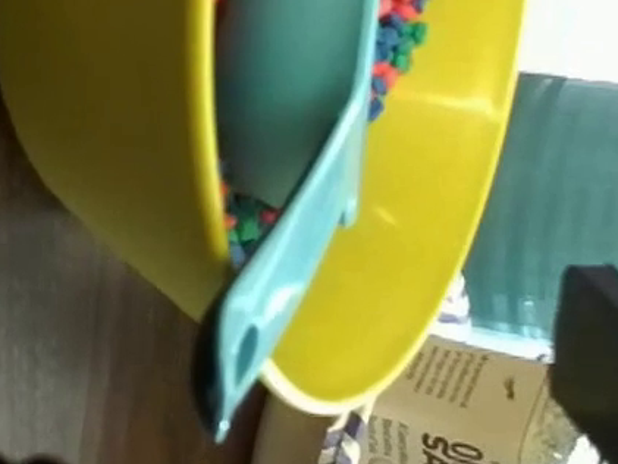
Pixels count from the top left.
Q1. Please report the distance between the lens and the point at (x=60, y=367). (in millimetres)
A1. Roughly 253 mm.

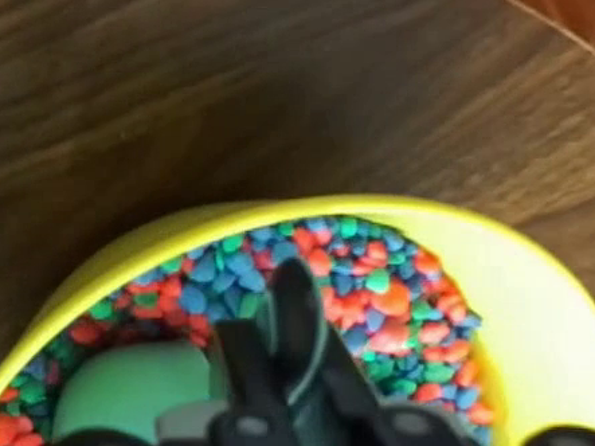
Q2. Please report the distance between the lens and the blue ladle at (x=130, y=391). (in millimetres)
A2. Roughly 261 mm.

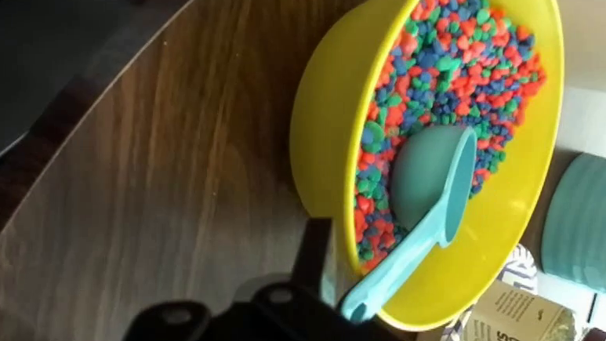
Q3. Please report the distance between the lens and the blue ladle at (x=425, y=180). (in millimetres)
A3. Roughly 267 mm.

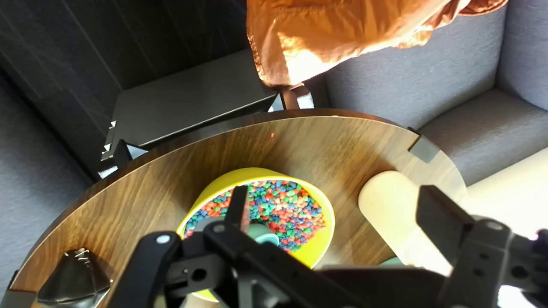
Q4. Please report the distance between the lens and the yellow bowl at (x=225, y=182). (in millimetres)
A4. Roughly 327 mm.

